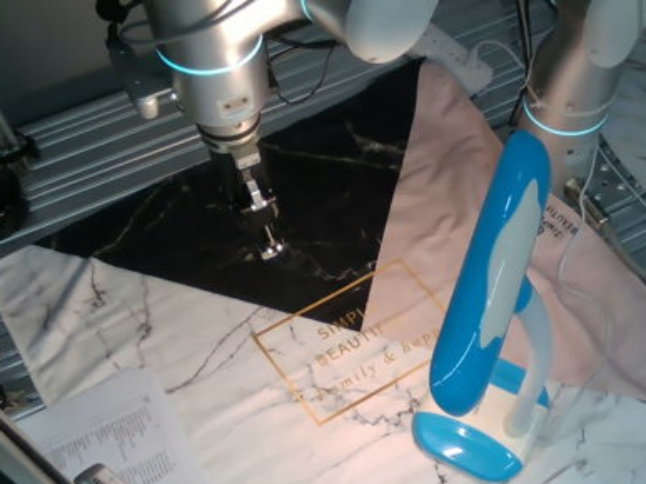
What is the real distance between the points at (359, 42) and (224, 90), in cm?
15.0
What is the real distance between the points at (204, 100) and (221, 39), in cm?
7.7
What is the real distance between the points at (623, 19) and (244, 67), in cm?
48.0
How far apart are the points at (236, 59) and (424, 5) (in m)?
0.178
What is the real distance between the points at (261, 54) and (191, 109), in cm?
8.7
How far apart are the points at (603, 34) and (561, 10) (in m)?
0.064
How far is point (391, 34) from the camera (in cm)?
65.9
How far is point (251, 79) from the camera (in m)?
0.740
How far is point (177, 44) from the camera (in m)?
0.678
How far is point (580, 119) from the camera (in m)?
1.080
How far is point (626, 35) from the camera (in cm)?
96.0
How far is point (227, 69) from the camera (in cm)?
71.3
